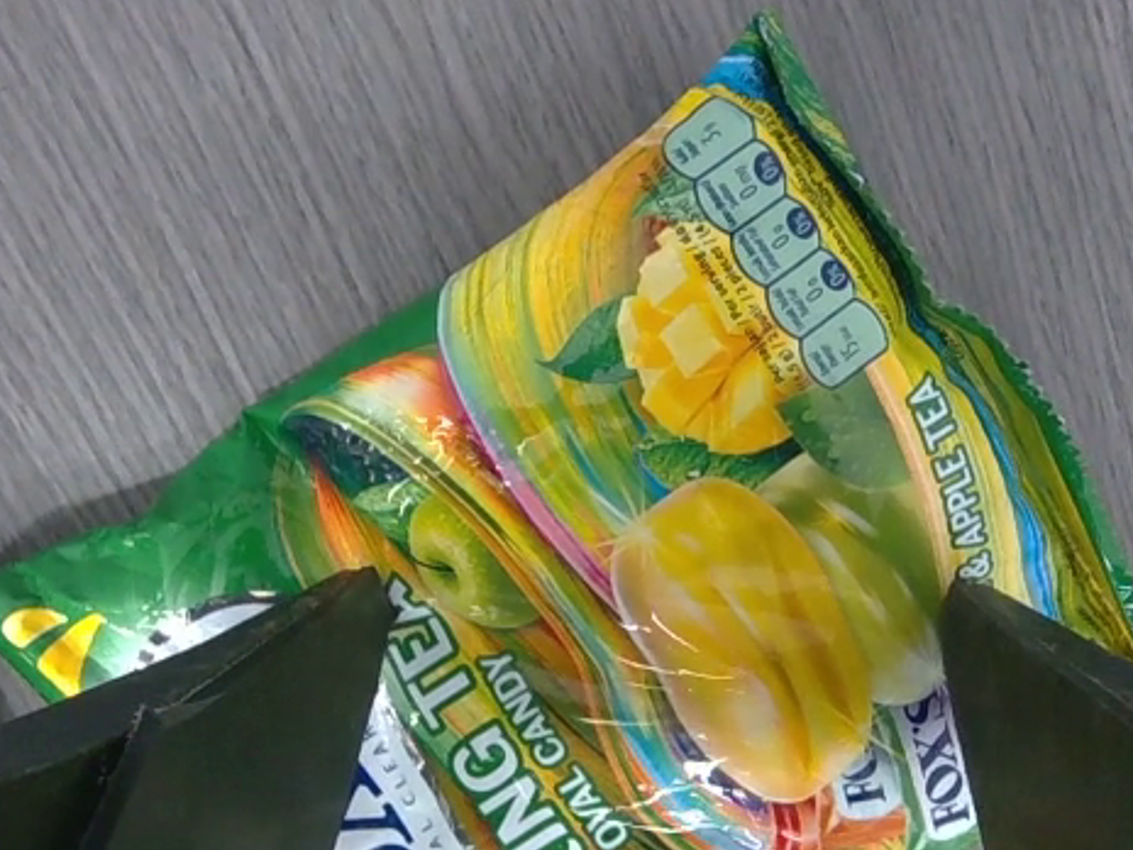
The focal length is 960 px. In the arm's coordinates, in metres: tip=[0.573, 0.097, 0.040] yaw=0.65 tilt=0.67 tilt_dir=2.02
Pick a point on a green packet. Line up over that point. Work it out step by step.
Green packet: pixel (667, 482)
Where the gripper would land: (657, 597)
Gap right in the picture ≈ -0.002 m
Gap up in the picture ≈ 0.022 m
Picture right, in the arm's axes = (cos(yaw), sin(yaw)) = (cos(0.65), sin(0.65)) = (0.796, 0.605)
Picture up, in the arm's axes = (-sin(yaw), cos(yaw)) = (-0.605, 0.796)
Move = gap right × picture right + gap up × picture up = -0.002 × (0.796, 0.605) + 0.022 × (-0.605, 0.796) = (-0.015, 0.016) m
Target = tip + move = (0.573, 0.097) + (-0.015, 0.016) = (0.558, 0.113) m
Length of the move = √((-0.015)² + 0.016²) = 0.022 m
Already lined up (within 0.02 m)? 0.022 ≥ 0.02, so no
